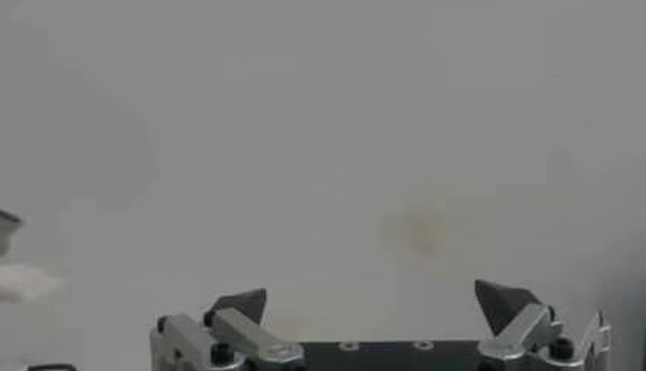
Q1. Camera distance of the spot at (x=520, y=148)? No need to be exact. Answer in a sentence.
A1. The estimated depth of the spot at (x=520, y=148) from the camera is 73 cm.

Q2. what is distance of the spot at (x=411, y=186) to the camera
No need to be exact. Answer in a sentence.
A2. The z-distance from the camera to the spot at (x=411, y=186) is 70 cm.

Q3. Please estimate how far the spot at (x=456, y=0) lies from the spot at (x=573, y=13). No need to be exact. Answer in a sentence.
A3. A straight line from the spot at (x=456, y=0) to the spot at (x=573, y=13) would be 19 cm long.

Q4. what is distance of the spot at (x=456, y=0) to the camera
No need to be exact. Answer in a sentence.
A4. The distance between the camera and the spot at (x=456, y=0) comes out to 72 cm.

Q5. Guess how far the spot at (x=573, y=13) is from the lens. No need to be exact. Answer in a sentence.
A5. The distance from the camera to the spot at (x=573, y=13) is 74 cm.

Q6. what depth is the spot at (x=178, y=3) at
No need to be exact. Answer in a sentence.
A6. The distance from the camera to the spot at (x=178, y=3) is 68 cm.

Q7. The spot at (x=559, y=161) — depth? No need to be exact. Answer in a sentence.
A7. The spot at (x=559, y=161) has a depth from the camera of 73 cm.

Q8. How far would I have to move to get from the spot at (x=178, y=3) to the spot at (x=520, y=148) in a straight line? No need to be exact. Answer in a sentence.
A8. The direct distance between the spot at (x=178, y=3) and the spot at (x=520, y=148) works out to 51 cm.

